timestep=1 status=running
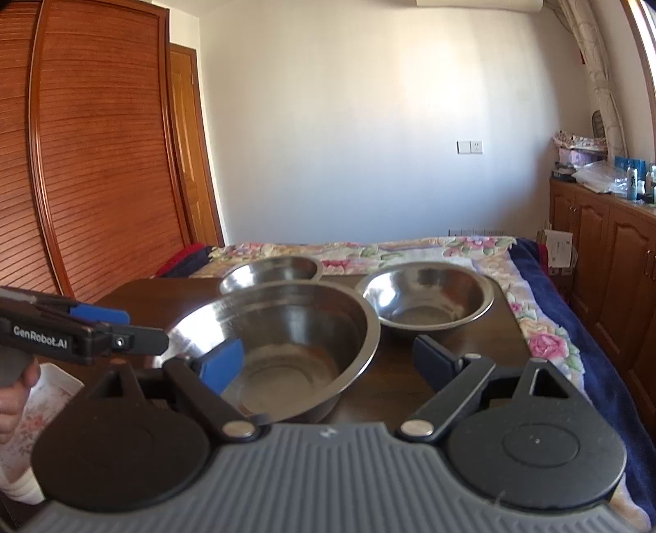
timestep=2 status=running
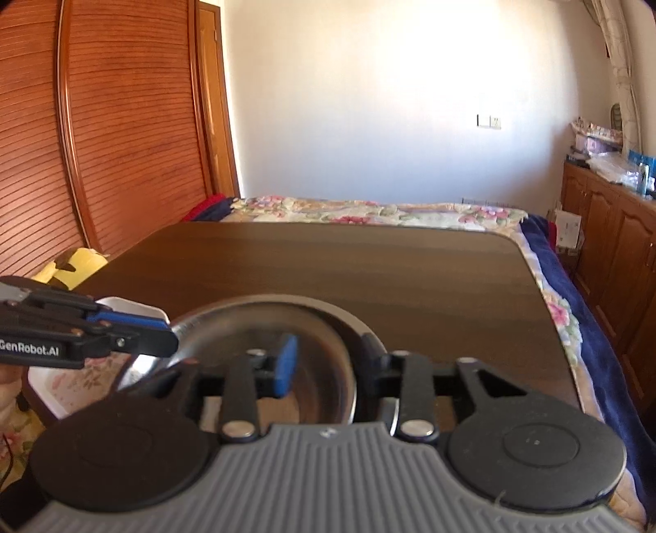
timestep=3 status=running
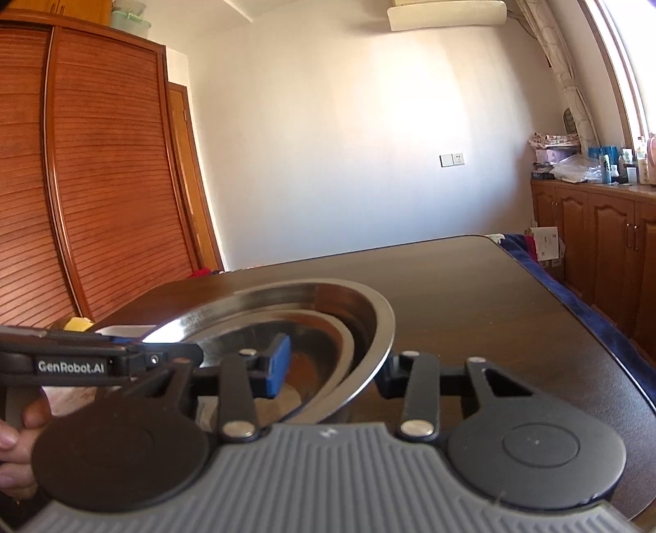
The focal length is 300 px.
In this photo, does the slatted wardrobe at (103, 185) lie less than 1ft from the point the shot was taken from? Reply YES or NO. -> NO
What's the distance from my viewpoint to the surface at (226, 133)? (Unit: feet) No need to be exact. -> 7ft
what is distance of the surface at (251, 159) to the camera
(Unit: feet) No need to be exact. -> 7ft
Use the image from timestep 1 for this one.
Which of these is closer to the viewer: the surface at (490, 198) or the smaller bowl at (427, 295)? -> the smaller bowl at (427, 295)
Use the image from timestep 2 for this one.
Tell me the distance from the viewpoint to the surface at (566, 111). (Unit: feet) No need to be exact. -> 4ft
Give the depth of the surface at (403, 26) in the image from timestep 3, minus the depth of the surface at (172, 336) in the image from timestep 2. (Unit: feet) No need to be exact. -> 4ft
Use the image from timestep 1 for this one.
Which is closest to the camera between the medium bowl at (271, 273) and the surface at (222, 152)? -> the medium bowl at (271, 273)
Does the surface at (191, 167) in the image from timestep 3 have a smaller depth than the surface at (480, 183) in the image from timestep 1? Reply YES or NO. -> NO
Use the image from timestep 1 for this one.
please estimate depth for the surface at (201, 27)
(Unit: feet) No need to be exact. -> 5ft
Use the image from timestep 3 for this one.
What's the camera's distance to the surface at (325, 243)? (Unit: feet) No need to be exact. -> 7ft
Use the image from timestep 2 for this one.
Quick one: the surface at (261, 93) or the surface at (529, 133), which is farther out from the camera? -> the surface at (261, 93)
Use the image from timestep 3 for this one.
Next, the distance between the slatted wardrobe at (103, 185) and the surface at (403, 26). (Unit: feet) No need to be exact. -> 6ft
